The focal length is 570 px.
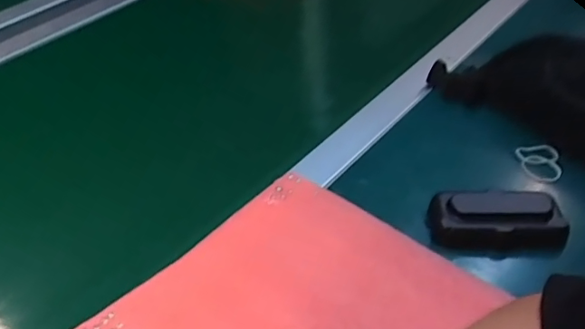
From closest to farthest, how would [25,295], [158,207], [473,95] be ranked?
[473,95] → [25,295] → [158,207]

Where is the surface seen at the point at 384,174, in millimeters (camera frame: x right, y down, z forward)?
(83, 9, 511)

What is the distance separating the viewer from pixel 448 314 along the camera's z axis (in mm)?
411

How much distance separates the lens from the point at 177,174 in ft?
5.077

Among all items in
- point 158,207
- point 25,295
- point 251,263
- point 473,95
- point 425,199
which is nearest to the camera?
point 251,263

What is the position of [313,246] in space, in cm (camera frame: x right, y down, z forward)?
(1.7, 6.5, 45.1)

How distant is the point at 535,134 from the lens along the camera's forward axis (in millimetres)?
546

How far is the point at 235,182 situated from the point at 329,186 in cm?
128.3

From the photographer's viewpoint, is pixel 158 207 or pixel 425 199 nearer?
pixel 425 199

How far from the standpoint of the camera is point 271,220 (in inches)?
18.42

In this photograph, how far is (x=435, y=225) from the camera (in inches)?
18.26

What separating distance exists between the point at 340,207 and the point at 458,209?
0.311 feet

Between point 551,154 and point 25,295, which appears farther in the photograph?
point 25,295

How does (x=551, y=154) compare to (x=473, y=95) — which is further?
(x=473, y=95)

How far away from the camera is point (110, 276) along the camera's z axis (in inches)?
64.15

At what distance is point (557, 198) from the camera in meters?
0.477

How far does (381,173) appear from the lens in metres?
0.514

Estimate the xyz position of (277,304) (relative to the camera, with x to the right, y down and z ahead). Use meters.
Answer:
(-0.011, 0.103, 0.418)

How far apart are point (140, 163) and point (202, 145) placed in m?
0.163

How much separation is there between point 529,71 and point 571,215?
19.5 centimetres

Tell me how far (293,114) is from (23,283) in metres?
0.787

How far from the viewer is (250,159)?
166.7 cm

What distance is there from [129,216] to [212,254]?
1164 millimetres
